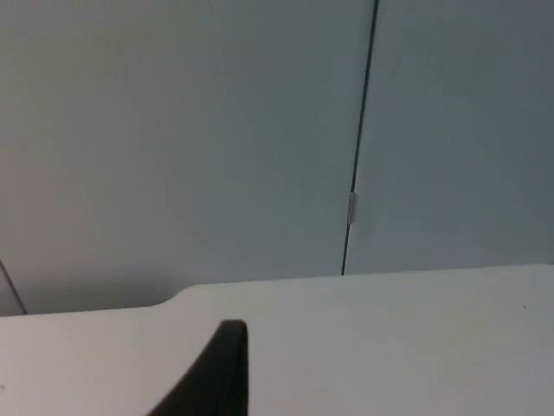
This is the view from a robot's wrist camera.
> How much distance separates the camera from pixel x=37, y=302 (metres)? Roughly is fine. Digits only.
0.67
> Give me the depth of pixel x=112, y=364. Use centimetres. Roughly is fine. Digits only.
58
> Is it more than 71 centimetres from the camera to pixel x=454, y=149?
no
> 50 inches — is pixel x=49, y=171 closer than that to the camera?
yes
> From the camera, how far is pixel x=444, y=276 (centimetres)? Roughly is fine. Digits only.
69
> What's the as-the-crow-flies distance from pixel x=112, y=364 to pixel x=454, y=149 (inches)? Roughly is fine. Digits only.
17
